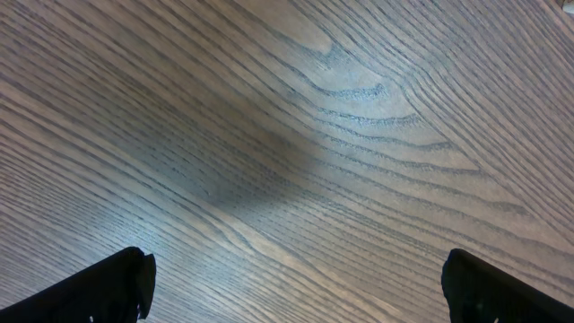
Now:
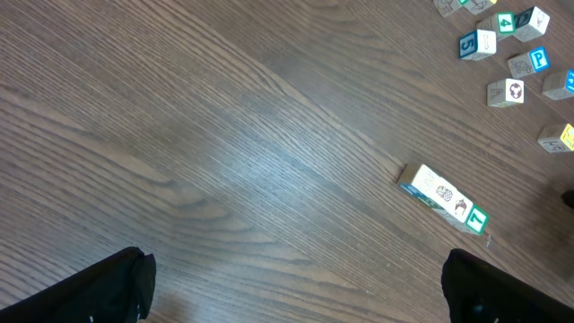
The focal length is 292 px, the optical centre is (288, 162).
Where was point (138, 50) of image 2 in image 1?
out of view
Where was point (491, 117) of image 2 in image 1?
out of view
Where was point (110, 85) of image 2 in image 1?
out of view
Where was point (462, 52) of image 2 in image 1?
out of view
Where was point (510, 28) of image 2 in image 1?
out of view
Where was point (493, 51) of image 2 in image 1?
out of view
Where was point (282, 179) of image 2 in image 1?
out of view
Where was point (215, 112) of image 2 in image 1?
hidden
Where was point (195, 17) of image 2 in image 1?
[84, 129]
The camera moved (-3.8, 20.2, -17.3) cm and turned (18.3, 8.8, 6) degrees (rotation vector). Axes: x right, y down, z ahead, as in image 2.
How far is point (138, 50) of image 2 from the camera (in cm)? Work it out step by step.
Match in image 1: out of view, so can't triangulate
Depth by eye ~ 29.8 cm
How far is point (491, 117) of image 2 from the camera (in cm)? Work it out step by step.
Match in image 1: out of view, so can't triangulate
Depth by eye ~ 41.5 cm
